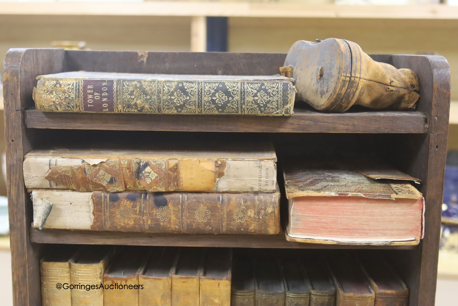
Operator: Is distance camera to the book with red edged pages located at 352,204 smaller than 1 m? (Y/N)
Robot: Y
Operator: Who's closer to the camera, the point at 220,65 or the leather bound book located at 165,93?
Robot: The leather bound book located at 165,93
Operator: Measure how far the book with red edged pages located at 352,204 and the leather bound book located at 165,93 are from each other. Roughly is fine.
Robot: 0.26 m
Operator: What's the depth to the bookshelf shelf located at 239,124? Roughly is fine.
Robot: 0.67 m
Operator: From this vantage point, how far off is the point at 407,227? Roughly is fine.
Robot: 0.68 m
